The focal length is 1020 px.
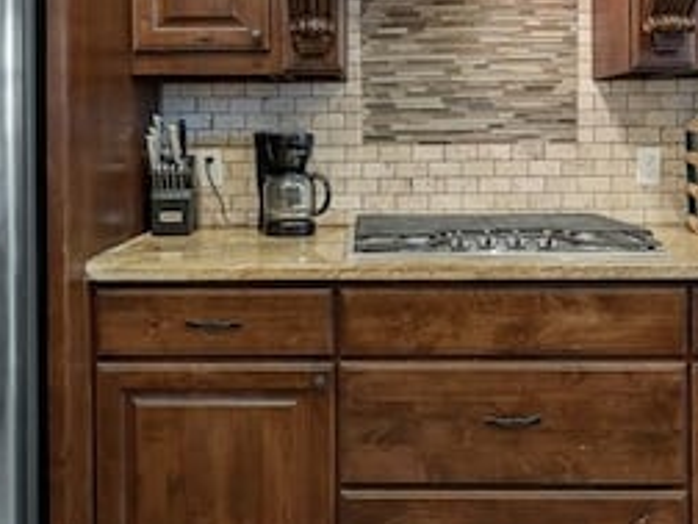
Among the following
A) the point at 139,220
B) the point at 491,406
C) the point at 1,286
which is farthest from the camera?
the point at 139,220

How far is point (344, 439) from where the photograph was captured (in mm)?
2482

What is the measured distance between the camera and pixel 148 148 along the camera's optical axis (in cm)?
296

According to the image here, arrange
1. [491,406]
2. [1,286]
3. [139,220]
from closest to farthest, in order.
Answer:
[1,286] < [491,406] < [139,220]

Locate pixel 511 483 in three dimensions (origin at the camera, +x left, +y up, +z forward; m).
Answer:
(-0.38, -0.51, 2.50)

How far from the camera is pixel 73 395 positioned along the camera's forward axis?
90.3 inches

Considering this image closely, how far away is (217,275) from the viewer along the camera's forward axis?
7.92 ft

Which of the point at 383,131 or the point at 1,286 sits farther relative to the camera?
the point at 383,131

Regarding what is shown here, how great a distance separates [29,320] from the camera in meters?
2.19

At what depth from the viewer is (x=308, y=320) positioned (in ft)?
8.02

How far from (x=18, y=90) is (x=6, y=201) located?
23 centimetres

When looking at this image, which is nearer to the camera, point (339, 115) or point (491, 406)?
point (491, 406)

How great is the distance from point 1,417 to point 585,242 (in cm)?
145

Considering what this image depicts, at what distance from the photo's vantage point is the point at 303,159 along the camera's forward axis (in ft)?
9.73

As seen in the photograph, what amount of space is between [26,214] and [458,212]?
1467 millimetres

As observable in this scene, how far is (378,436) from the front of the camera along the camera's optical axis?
2.48m

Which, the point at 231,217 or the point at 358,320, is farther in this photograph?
the point at 231,217

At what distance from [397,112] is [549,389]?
3.54 feet

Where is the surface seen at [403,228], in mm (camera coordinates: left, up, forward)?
(-149, 98, 2880)

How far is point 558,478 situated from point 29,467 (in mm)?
1203

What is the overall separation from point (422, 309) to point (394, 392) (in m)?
0.21

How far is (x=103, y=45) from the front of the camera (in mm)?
2482

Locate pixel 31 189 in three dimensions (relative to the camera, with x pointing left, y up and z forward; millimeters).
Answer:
(678, 155, 2164)
